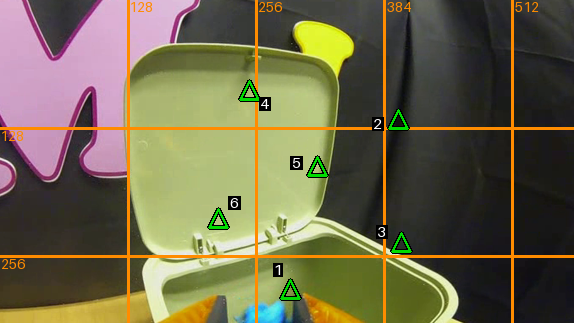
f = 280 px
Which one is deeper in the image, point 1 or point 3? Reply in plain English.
Of point 3 and point 1, the more remote from the camera is point 3.

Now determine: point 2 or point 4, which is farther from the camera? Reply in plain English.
Comparing point 2 with point 4, the object at greater depth is point 2.

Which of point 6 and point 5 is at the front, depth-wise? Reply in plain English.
From the camera's viewpoint, the closer of point 6 and point 5 is point 6.

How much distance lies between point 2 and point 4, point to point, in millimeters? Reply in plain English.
Point 2 and point 4 sit about 653 mm from each other.

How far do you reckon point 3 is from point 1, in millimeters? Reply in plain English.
The direct distance between point 3 and point 1 works out to 621 mm.

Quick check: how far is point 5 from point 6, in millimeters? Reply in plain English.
The vector from point 5 to point 6 has a length of 112 mm.

